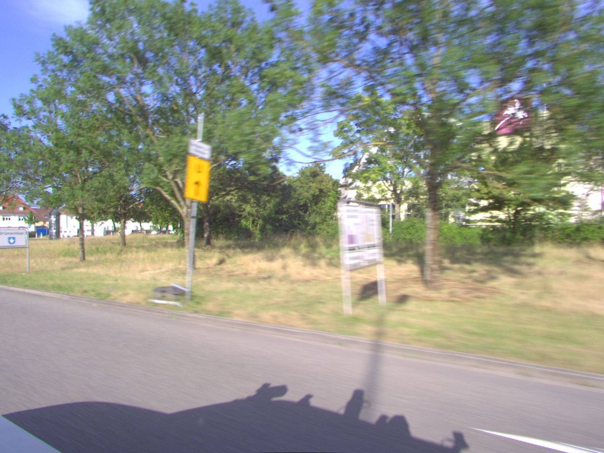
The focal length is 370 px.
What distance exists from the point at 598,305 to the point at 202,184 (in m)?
8.34

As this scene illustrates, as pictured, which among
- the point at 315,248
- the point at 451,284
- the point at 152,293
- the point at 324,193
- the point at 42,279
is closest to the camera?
the point at 152,293

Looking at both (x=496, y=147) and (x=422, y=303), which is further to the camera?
(x=496, y=147)

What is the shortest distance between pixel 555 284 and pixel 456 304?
311cm

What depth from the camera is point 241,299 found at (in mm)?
8015

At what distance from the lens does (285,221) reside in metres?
35.7

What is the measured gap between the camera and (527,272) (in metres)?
11.2

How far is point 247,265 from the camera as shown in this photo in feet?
50.9

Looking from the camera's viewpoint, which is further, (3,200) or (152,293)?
(3,200)

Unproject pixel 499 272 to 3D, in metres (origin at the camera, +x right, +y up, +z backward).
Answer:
(6.15, -1.39, -11.59)

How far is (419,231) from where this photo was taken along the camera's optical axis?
91.8 ft

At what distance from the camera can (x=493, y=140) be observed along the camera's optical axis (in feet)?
31.9

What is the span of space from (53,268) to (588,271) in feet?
59.5

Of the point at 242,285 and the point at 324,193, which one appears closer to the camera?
the point at 242,285

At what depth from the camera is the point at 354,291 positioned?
9360 mm

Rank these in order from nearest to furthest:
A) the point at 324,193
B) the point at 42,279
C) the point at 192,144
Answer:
the point at 192,144
the point at 42,279
the point at 324,193

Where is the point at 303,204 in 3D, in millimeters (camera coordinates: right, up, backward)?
(156, 1962, -34646)

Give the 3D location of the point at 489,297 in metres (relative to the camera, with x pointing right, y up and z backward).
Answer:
(4.16, -1.51, -8.24)

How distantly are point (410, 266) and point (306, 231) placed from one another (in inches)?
806

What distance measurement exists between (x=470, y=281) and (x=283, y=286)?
517 centimetres

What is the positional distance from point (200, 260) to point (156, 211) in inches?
553

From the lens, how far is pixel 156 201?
85.5 feet

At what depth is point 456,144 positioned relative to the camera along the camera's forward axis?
8113 mm
